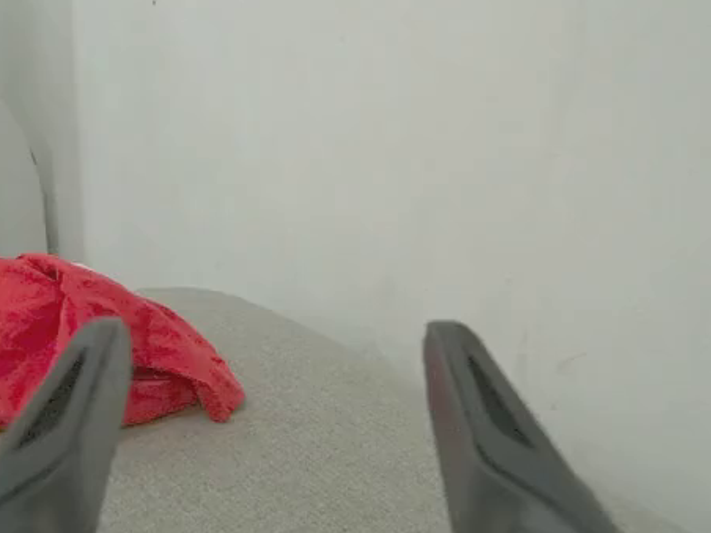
The camera is separated from the spot at pixel [697, 396] by 52.7 cm.
The real-world distance between the spot at pixel [705, 522] and the spot at pixel [697, 396] is approximately 9.0 cm.
Looking through the camera, the spot at pixel [705, 522] is about 53.7 cm away.
As the crow flies, the spot at pixel [121, 162] to the spot at pixel [543, 384] is 65.2 cm.
In camera coordinates, the spot at pixel [464, 191] has a depth of 63.1 cm.
Along the camera's viewing axis, the spot at pixel [249, 214] is 83.9 cm out.
